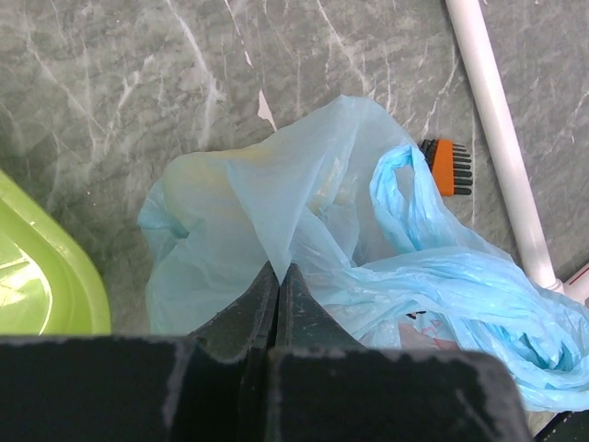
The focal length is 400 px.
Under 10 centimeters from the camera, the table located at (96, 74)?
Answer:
no
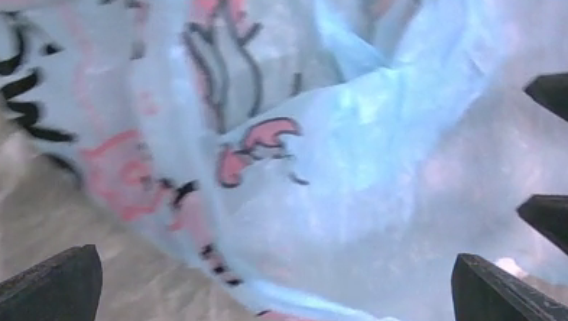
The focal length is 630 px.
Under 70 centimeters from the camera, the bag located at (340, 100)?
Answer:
yes
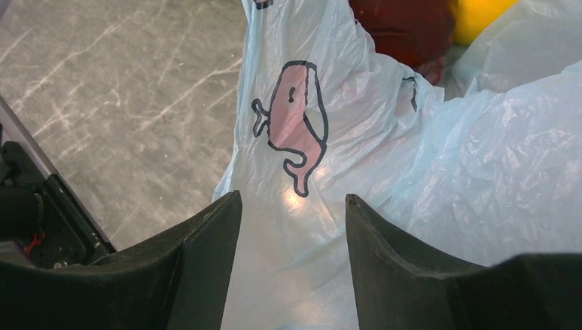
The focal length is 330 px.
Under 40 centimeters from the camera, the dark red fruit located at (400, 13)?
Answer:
yes
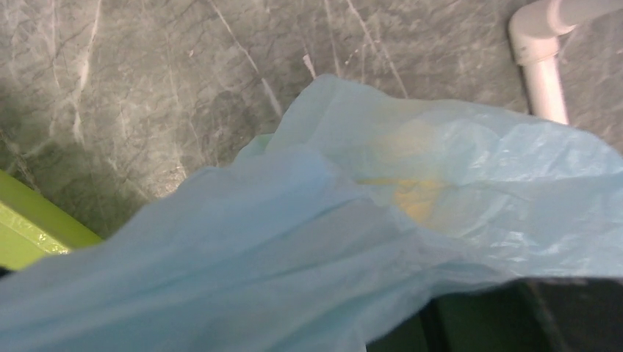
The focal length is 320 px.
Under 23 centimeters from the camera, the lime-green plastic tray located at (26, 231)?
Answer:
yes
